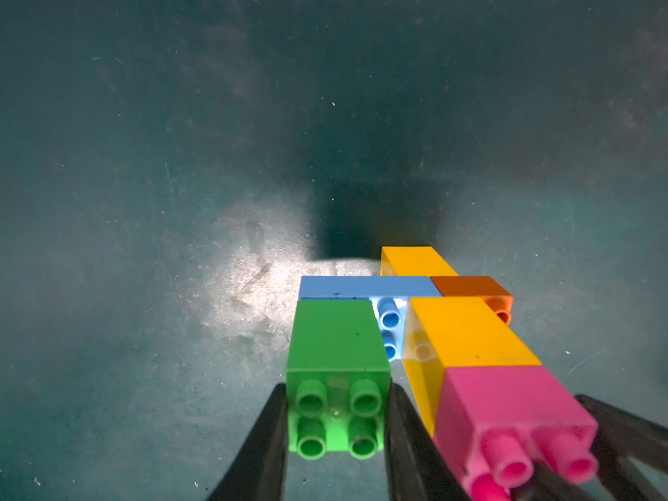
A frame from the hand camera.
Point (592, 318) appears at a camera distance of 195 millimeters.
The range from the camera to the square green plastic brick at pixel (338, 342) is 93 millimeters.
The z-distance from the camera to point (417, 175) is 157 millimeters.
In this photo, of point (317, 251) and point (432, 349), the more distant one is point (317, 251).
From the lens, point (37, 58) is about 131 millimeters away.
